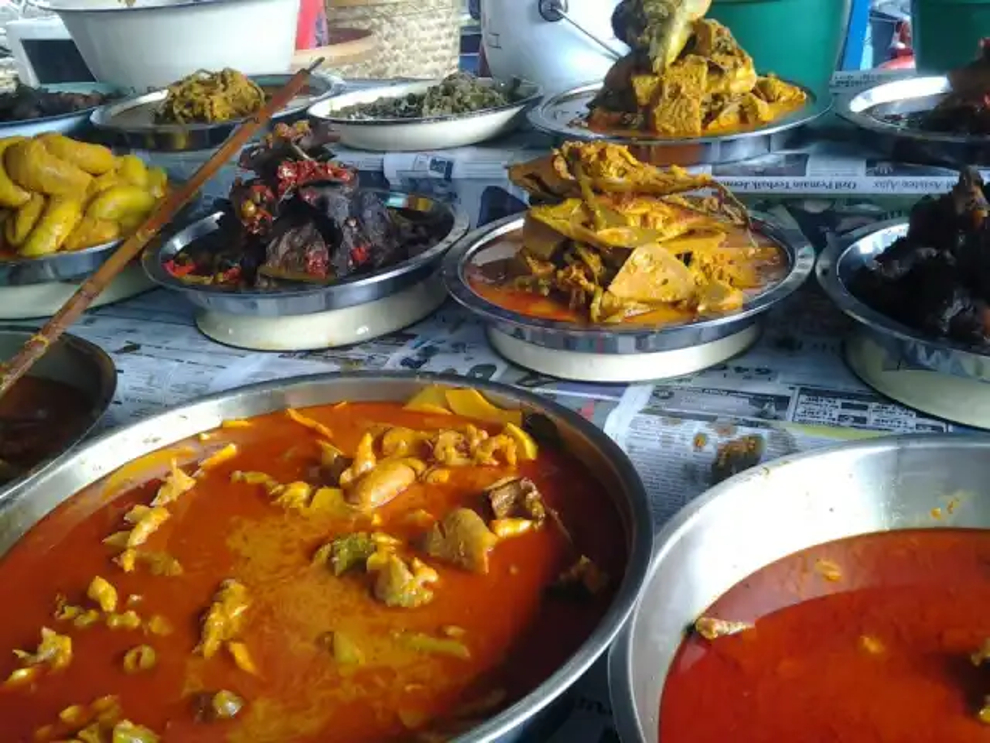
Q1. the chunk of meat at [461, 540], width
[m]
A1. 0.04 meters

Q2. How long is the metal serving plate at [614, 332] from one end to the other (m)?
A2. 0.27 meters

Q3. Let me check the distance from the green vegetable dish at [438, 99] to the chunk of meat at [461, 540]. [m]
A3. 0.67 meters

